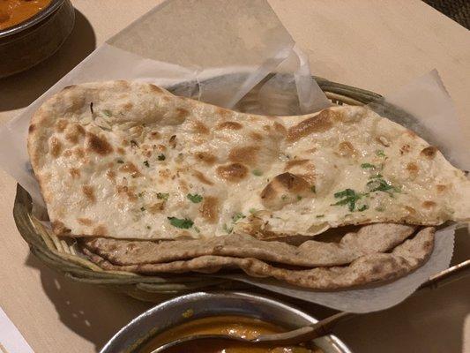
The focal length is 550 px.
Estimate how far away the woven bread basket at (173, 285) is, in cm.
34.3
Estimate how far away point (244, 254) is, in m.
0.327
